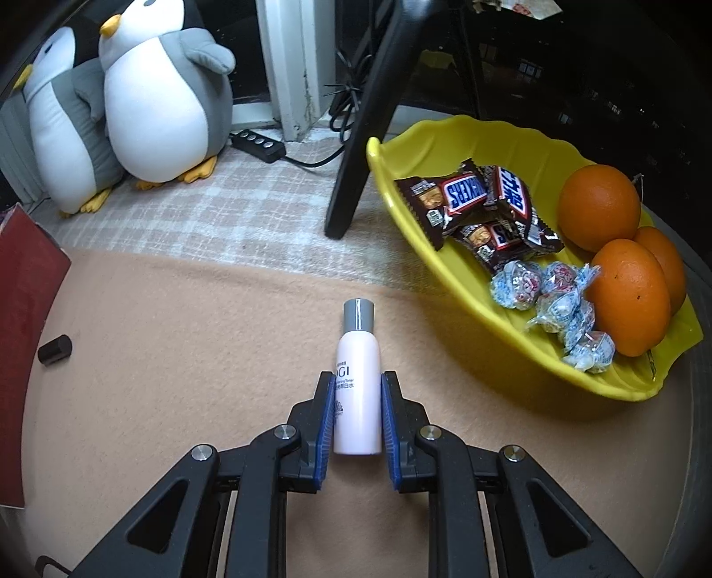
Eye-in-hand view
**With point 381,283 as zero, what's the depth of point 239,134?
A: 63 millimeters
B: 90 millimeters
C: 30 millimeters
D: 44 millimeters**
A

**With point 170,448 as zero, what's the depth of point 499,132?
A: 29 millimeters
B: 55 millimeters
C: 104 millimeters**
B

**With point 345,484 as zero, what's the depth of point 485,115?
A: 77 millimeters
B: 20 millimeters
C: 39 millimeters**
A

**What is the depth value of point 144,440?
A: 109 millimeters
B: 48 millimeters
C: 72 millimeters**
A

